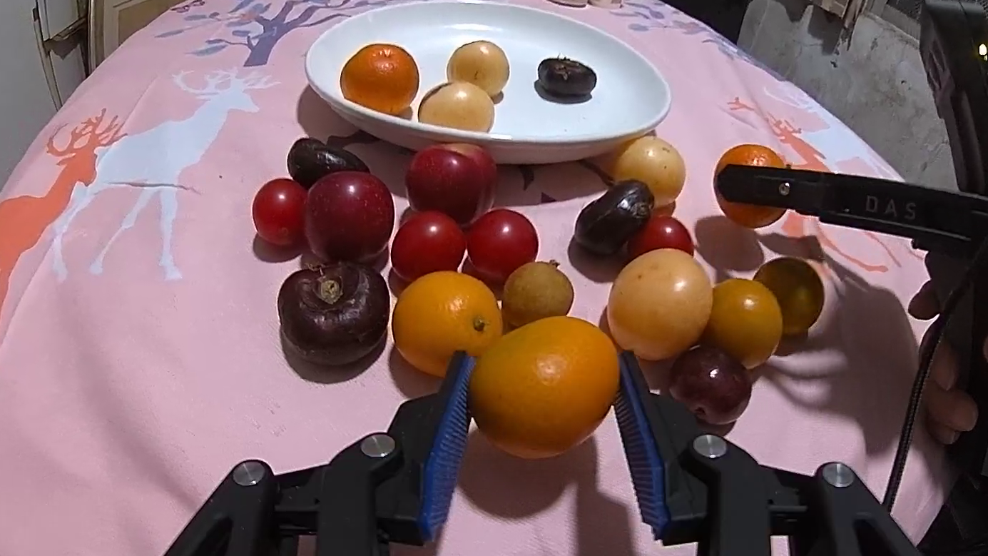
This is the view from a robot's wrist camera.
- front-most of the dark purple fruit @ (332, 308), the white plate: the dark purple fruit
- estimated 3D distance, the white plate @ (629, 99) to the dark brown fruit @ (618, 215): 0.166 meters
- the dark brown fruit @ (618, 215) span: 0.040 meters
- the dark brown fruit @ (618, 215)_width: 0.022 meters
- the dark brown fruit @ (618, 215) distance to camera: 0.183 meters
